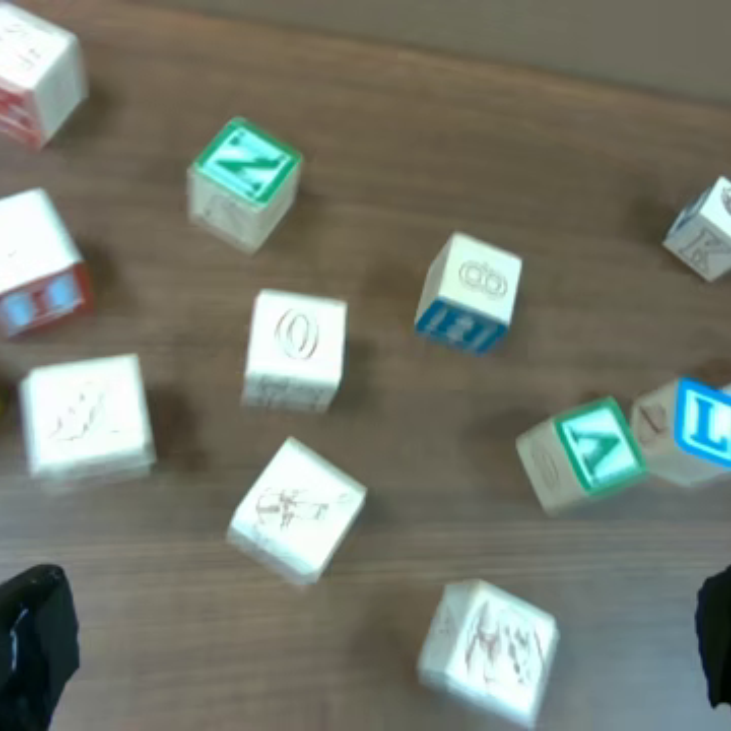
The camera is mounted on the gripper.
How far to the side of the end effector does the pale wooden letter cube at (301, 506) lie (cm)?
2.9 centimeters left.
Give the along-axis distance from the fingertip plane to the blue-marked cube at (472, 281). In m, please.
0.163 meters.
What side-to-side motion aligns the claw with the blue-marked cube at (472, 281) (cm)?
2.7 centimeters right.
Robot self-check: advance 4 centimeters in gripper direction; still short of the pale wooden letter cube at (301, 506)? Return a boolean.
True
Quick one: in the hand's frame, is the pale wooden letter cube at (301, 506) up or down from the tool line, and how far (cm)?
5.2 centimeters down.
